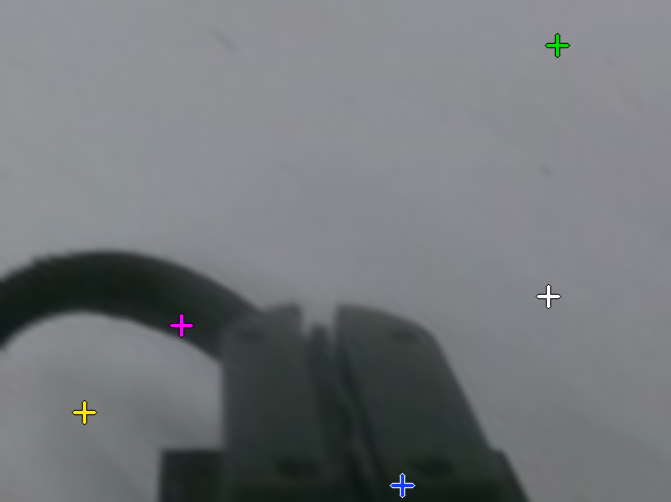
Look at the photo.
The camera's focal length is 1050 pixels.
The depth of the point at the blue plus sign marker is 7.5 cm.
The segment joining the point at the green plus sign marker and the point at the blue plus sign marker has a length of 11.2 cm.
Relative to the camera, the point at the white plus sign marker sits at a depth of 14.3 cm.
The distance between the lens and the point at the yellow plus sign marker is 13.1 cm.
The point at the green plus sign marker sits 17.2 cm from the camera.
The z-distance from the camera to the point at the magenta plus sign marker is 12.7 cm.
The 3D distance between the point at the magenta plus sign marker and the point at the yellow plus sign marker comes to 1.8 cm.
